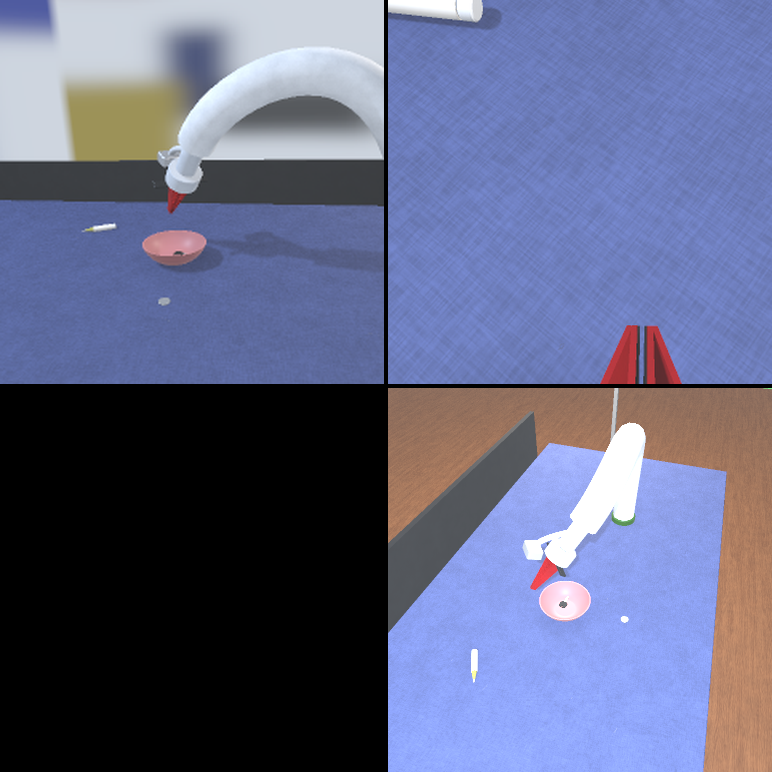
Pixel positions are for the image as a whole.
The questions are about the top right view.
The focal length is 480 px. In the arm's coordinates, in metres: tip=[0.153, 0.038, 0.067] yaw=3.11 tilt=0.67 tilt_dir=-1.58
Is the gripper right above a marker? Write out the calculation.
Marker: at (425, 6)
Going straight down, the gripper lands at: (646, 367)
Error right in the picture ≈ -0.121 m
Error up in the picture ≈ 0.183 m
Picture right, in the arm's axes = (cos(yaw), sin(yaw)) = (cos(3.11), sin(3.11)) = (-1.000, 0.032)
Picture up, in the arm's axes = (-sin(yaw), cos(yaw)) = (-0.032, -1.000)
Move = error right × picture right + error up × picture up = -0.121 × (-1.000, 0.032) + 0.183 × (-0.032, -1.000) = (0.115, -0.187) m
Goal = tip + move = (0.153, 0.038) + (0.115, -0.187) = (0.268, -0.149) m
Distance to move = √(0.115² + (-0.187)²) = 0.220 m
Lined up (within 0.02 m)? 0.220 ≥ 0.02, so no
